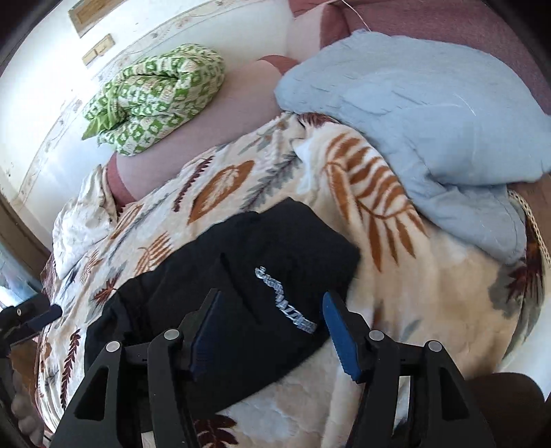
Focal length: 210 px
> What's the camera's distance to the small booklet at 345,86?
I don't see a small booklet.
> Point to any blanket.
413,310
